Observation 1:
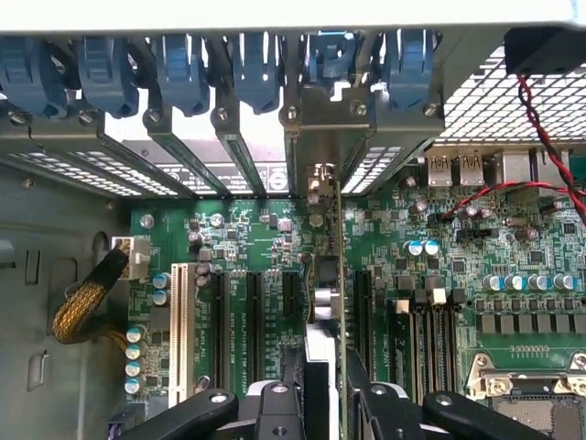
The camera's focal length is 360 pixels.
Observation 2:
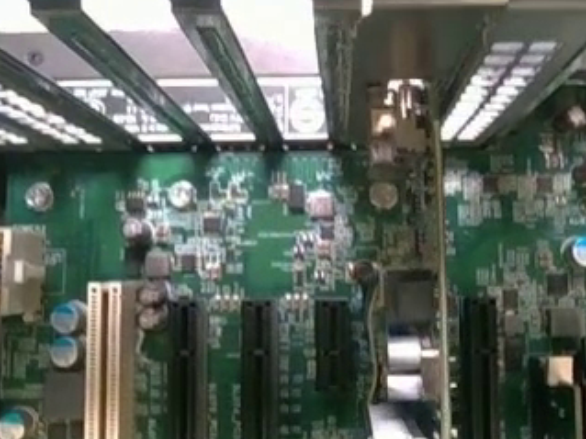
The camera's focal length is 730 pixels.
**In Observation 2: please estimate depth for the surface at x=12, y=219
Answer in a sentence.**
I'd say 21.7 centimetres.

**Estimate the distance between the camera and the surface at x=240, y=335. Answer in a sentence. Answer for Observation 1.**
That's 20.7 centimetres.

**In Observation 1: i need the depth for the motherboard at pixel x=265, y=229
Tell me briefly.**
21.4 centimetres.

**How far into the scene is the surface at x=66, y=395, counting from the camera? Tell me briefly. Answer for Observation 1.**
Roughly 16.5 centimetres.

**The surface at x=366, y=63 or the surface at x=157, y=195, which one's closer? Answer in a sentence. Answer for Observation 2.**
The surface at x=366, y=63 sits closer.

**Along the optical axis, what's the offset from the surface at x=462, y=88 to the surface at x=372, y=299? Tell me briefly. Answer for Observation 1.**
8.4 centimetres behind.

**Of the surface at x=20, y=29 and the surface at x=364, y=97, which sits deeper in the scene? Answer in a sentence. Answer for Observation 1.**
The surface at x=364, y=97 is deeper.

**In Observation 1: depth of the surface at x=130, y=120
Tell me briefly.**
Close to 10.9 centimetres.

